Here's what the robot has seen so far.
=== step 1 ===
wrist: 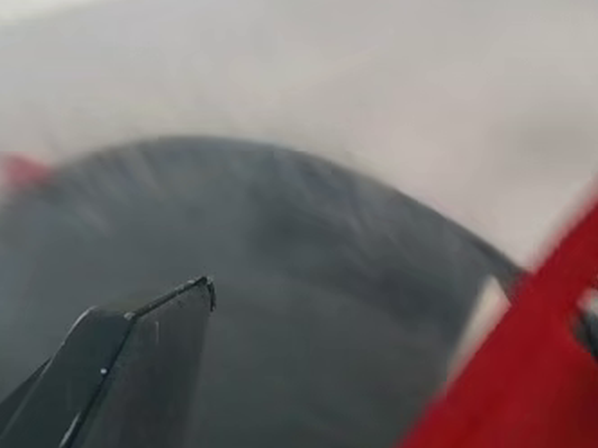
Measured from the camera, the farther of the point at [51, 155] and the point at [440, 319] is the point at [51, 155].
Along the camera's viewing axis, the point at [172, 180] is 282 millimeters out.
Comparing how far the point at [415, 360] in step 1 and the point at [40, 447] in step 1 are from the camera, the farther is the point at [415, 360] in step 1.
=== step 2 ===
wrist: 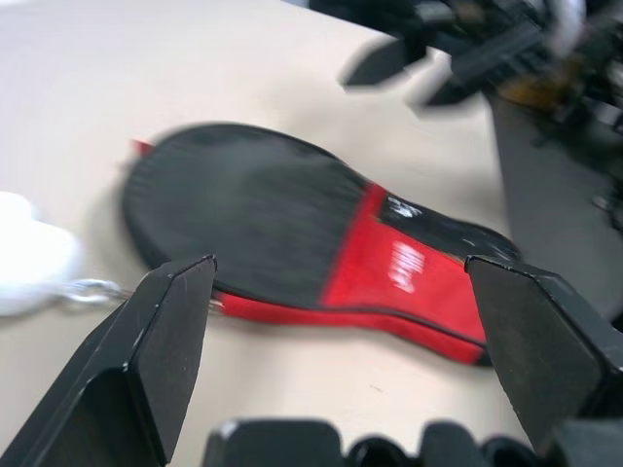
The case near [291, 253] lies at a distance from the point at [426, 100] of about 118 millimeters.
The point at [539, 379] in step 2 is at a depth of 73 millimeters.
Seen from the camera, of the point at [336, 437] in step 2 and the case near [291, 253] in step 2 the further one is the case near [291, 253] in step 2.
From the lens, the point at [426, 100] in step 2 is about 205 millimeters away.
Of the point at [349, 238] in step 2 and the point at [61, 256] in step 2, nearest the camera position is the point at [61, 256] in step 2.
